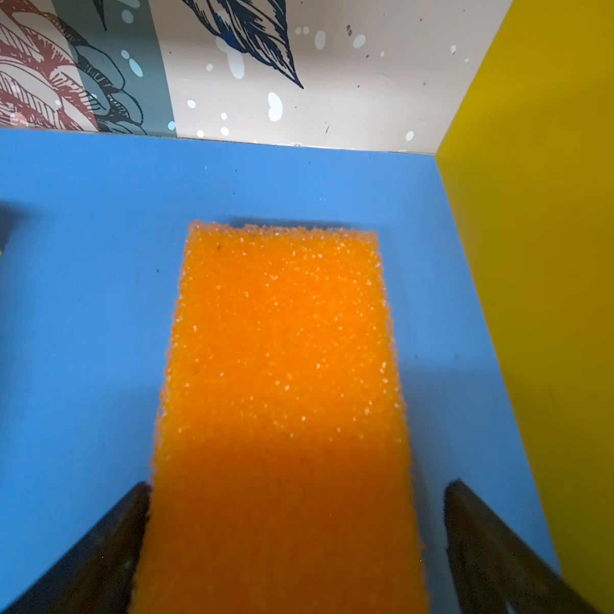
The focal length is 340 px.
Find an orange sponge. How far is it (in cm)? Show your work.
Location: (278, 372)
Edge pixels: (157, 418), (406, 418)
Span in the image = 406 - 157 = 249 px
Actual span ≈ 6.9 cm
Depth = focal length × actual span / span in the image = 340 × 6.9 / 249 = 9.4 cm
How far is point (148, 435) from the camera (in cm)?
10.6
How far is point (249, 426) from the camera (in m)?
0.091
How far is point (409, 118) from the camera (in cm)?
39.9
